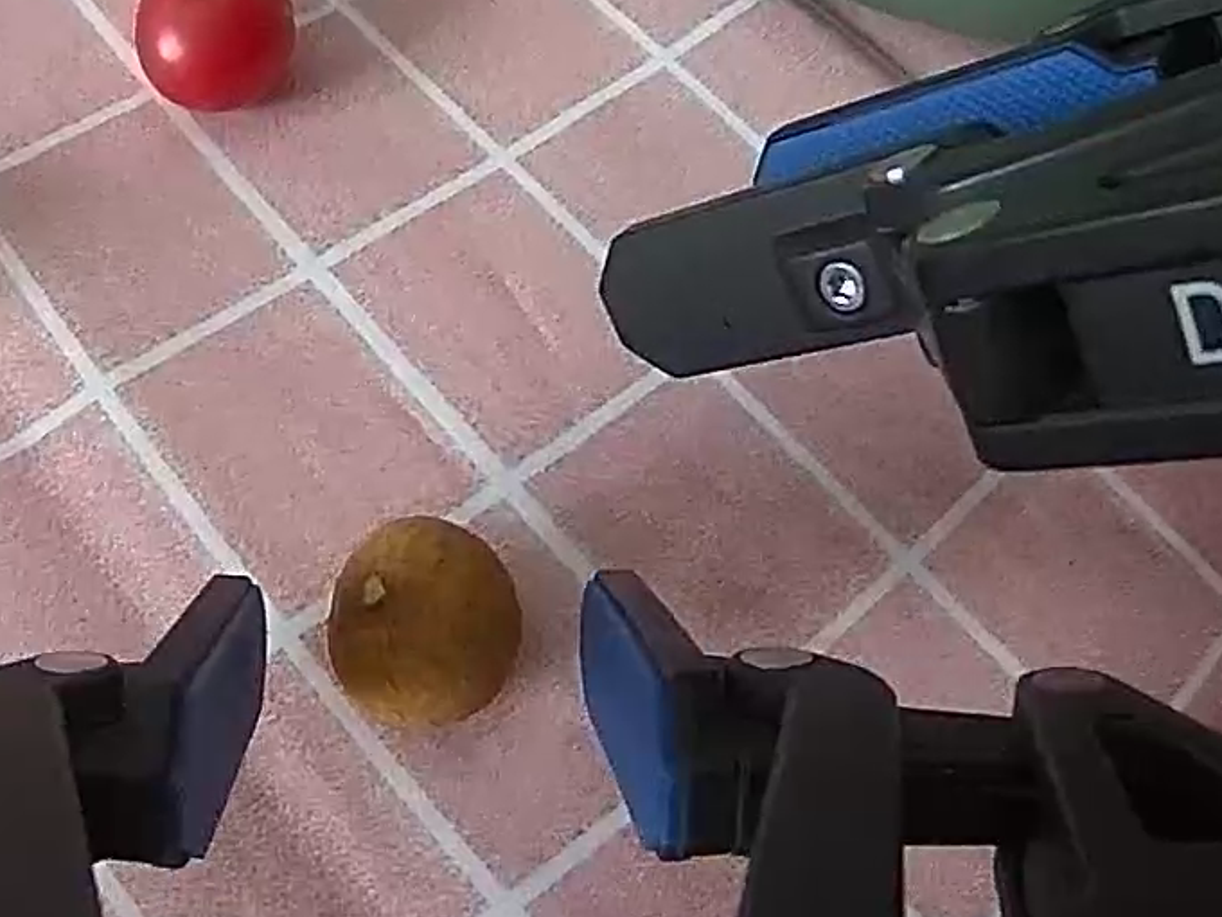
Operator: If the small round brown longan-like fruit @ (430, 623) were shoved straight toward the small red round tomato @ (211, 13), which way would it slide in the camera's view, left or right?
Robot: Left
Operator: If the small round brown longan-like fruit @ (430, 623) drifted to the right in the image, would it gain clearance from the small red round tomato @ (211, 13)?
Robot: Yes
